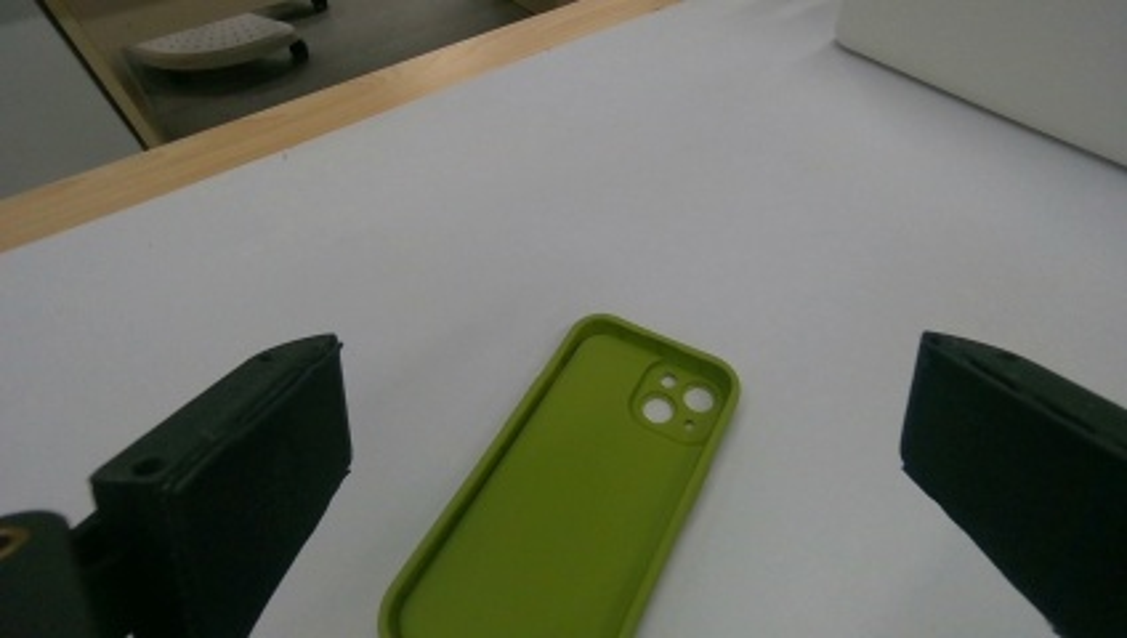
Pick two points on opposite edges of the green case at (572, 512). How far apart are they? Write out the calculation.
Actual size ≈ 7.6 cm
Edges: (486, 454), (660, 571)
Size in pixels = √((660 - 486)² + (571 - 454)²) = 210 px
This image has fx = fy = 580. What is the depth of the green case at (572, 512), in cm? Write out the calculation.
Distance = focal length × actual size / size in pixels = 580 × 7.6 / 210 = 21.0 cm
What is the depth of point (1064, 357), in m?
0.251
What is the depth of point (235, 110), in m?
1.571
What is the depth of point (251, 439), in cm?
6.7
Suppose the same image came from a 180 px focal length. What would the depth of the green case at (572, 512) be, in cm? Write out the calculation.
Distance = focal length × actual size / size in pixels = 180 × 7.6 / 210 = 6.5 cm
